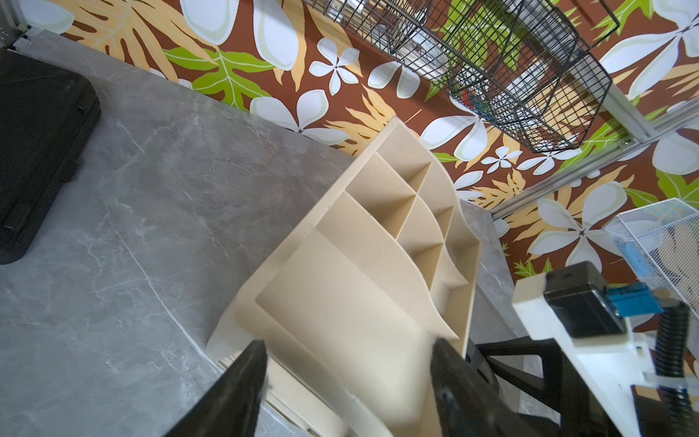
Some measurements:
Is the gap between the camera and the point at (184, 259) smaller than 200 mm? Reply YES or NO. NO
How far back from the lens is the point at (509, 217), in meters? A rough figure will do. 0.86 m
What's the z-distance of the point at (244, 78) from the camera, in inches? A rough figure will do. 19 in
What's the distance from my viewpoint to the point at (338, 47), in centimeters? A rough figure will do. 44 cm
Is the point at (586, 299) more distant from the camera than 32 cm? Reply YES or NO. NO
